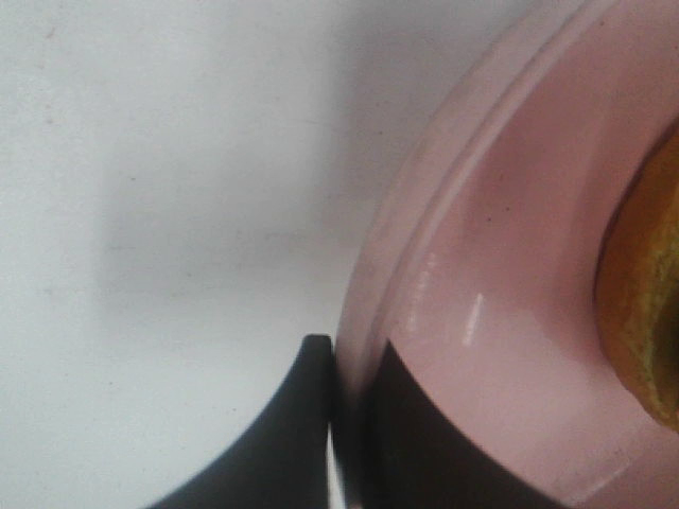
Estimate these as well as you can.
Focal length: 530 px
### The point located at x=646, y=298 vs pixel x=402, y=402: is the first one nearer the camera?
no

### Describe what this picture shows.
A close-up view of a pink dish holding a rounded orange-brown item that is partly out of frame, with dark gripper fingers at the bottom edge.

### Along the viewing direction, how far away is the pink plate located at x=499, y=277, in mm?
133

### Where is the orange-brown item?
The orange-brown item is in the pink dish.

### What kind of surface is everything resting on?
A plain whitish surface

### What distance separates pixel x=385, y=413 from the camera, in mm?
84

